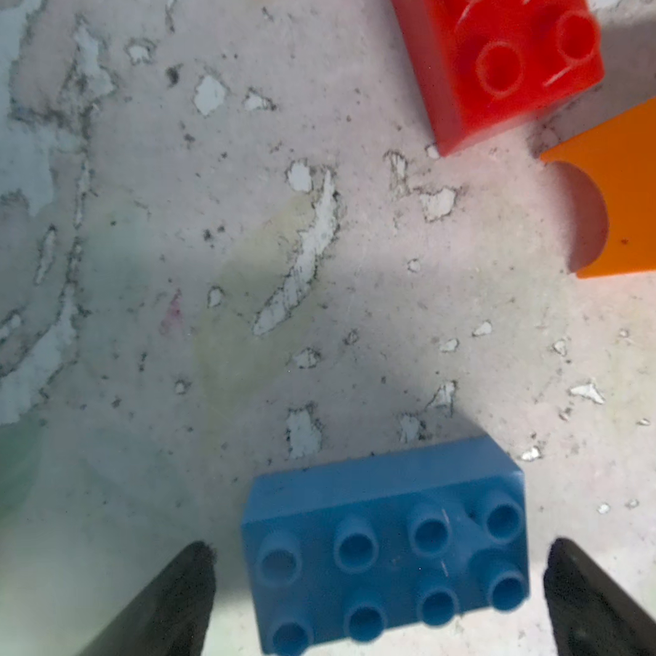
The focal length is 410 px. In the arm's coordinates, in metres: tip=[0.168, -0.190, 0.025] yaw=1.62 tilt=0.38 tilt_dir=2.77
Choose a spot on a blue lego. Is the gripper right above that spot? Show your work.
Blue lego: pixel (386, 544)
Where the gripper would land: (378, 547)
Gap right in the picture ≈ 0.000 m
Gap up in the picture ≈ 0.006 m
Picture right, in the arm's axes = (cos(yaw), sin(yaw)) = (cos(1.62), sin(1.62)) = (-0.049, 0.999)
Picture up, in the arm's axes = (-sin(yaw), cos(yaw)) = (-0.999, -0.049)
Move = gap right × picture right + gap up × picture up = 0.000 × (-0.049, 0.999) + 0.006 × (-0.999, -0.049) = (-0.006, 0.000) m
Target = tip + move = (0.168, -0.190) + (-0.006, 0.000) = (0.162, -0.190) m
Distance to move = √((-0.006)² + 0.000²) = 0.006 m
Lined up (within 0.02 m)? 0.006 < 0.02, so yes
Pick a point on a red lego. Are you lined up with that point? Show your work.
Red lego: pixel (491, 26)
Where the gripper would land: (378, 547)
Gap right in the picture ≈ 0.021 m
Gap up in the picture ≈ 0.103 m
Picture right, in the arm's axes = (cos(yaw), sin(yaw)) = (cos(1.62), sin(1.62)) = (-0.049, 0.999)
Picture up, in the arm's axes = (-sin(yaw), cos(yaw)) = (-0.999, -0.049)
Move = gap right × picture right + gap up × picture up = 0.021 × (-0.049, 0.999) + 0.103 × (-0.999, -0.049) = (-0.104, 0.016) m
Target = tip + move = (0.168, -0.190) + (-0.104, 0.016) = (0.064, -0.174) m
Distance to move = √((-0.104)² + 0.016²) = 0.105 m
Lined up (within 0.02 m)? 0.105 ≥ 0.02, so no
